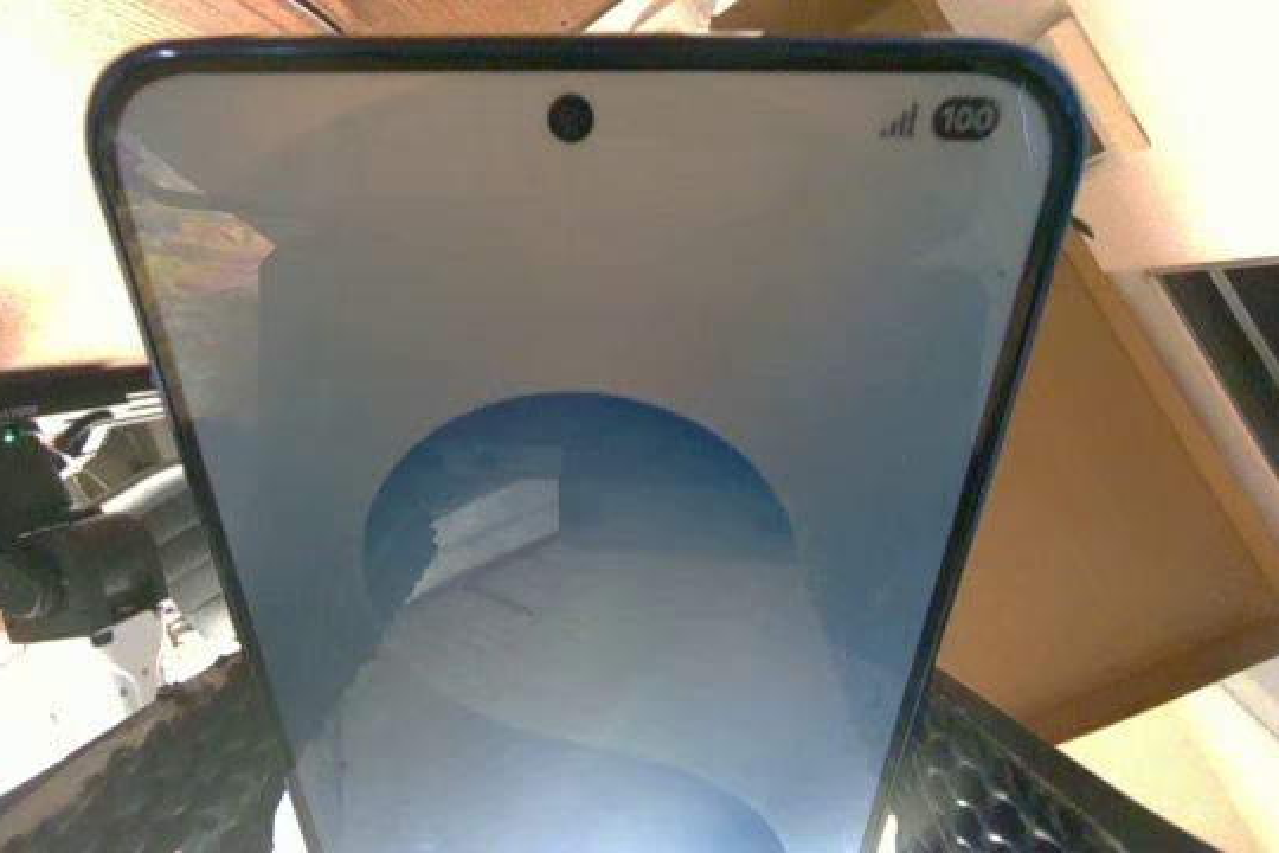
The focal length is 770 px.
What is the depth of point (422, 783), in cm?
8.8
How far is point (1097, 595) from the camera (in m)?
0.836
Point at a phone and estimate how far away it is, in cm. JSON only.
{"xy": [586, 294], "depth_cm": 6.1}
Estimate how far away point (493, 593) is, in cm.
7.5
